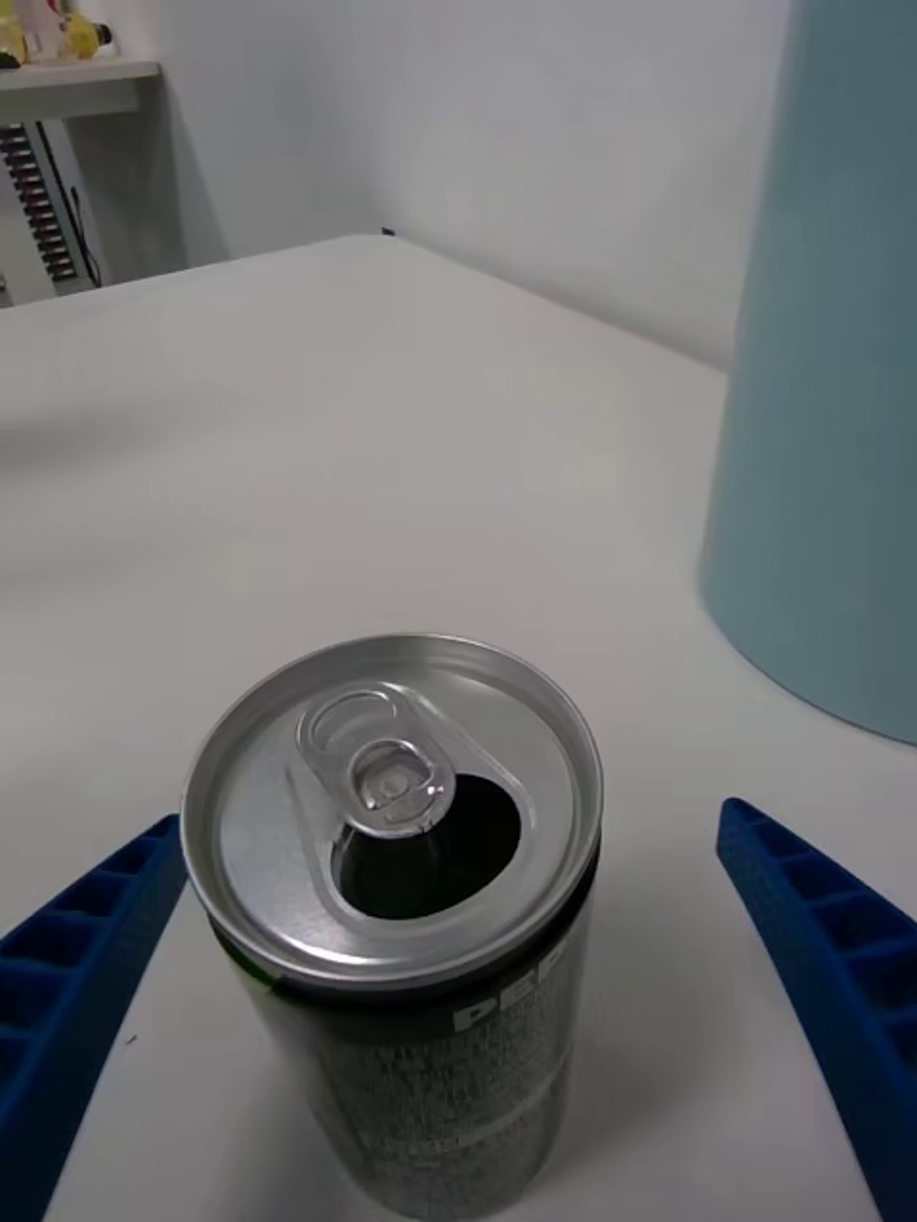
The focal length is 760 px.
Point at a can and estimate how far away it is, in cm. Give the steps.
Position in the image: (400, 898)
Endpoints: (198, 895), (582, 947)
Apparent size = √((582 − 198)² + (947 − 895)²) = 388 px
Physical size ≈ 4.8 cm
Depth = focal length × physical size ÷ apparent size = 760 × 4.8 ÷ 388 = 9.4 cm
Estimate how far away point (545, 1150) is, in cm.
14.1
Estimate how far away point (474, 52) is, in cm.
53.6
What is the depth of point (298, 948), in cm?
8.0
